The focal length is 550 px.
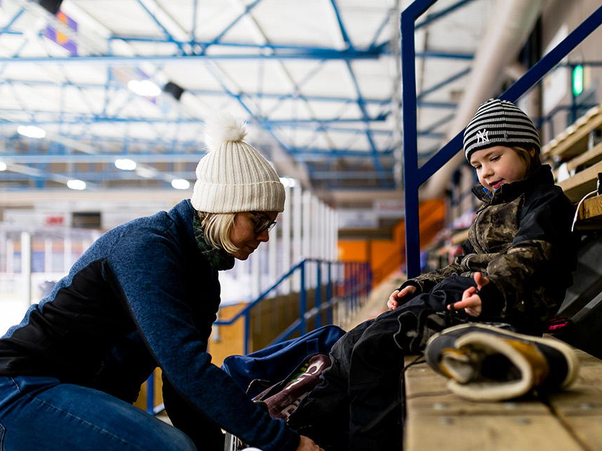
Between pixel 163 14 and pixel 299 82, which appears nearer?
pixel 163 14

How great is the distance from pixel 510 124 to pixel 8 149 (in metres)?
18.4

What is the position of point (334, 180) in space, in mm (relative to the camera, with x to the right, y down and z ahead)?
(1267, -1675, 20273)

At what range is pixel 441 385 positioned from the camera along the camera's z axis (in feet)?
2.87

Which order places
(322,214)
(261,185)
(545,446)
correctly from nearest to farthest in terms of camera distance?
(545,446) → (261,185) → (322,214)

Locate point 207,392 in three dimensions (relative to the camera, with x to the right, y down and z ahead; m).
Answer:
(-0.19, 0.35, 1.19)

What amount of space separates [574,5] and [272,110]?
668cm

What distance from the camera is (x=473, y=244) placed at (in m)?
1.50

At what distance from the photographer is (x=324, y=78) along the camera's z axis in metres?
9.95

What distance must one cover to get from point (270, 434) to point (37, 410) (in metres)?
0.57

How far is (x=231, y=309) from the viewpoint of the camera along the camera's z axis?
7622mm

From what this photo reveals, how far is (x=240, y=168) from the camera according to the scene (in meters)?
1.49

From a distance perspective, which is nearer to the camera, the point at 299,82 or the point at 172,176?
the point at 299,82

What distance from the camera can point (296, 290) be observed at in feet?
34.2

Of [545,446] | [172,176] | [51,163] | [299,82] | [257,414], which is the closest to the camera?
[545,446]

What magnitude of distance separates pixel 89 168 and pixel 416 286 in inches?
788

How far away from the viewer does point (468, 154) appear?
1484 millimetres

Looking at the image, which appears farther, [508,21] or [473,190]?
[508,21]

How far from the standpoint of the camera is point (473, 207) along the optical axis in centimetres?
1004

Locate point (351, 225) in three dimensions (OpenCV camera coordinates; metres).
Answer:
(1.80, 0.01, 19.31)

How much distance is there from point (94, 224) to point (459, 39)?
49.3ft

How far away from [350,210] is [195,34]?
12946 mm

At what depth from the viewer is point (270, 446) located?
3.79 ft
